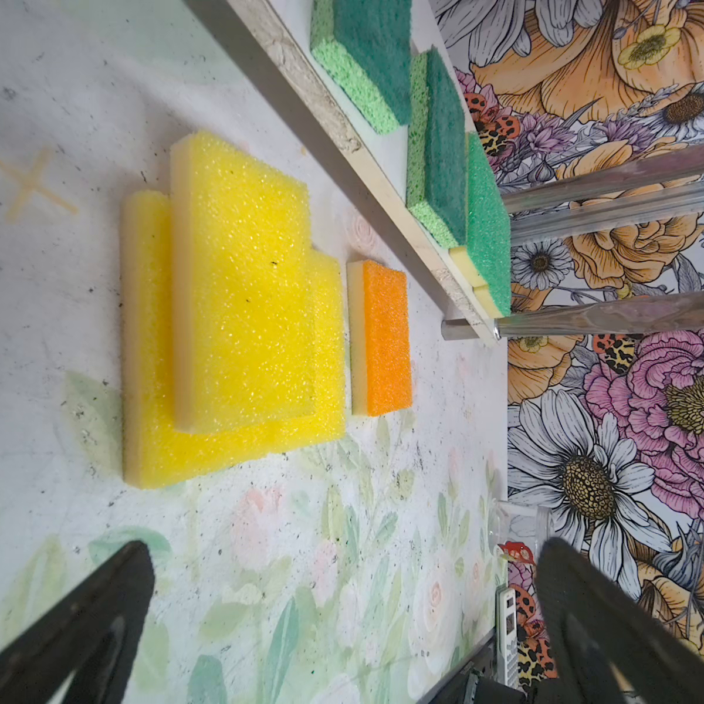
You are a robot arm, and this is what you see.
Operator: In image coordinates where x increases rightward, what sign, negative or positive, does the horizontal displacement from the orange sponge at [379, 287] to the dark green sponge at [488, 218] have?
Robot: positive
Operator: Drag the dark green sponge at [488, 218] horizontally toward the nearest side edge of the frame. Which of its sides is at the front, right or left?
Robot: right
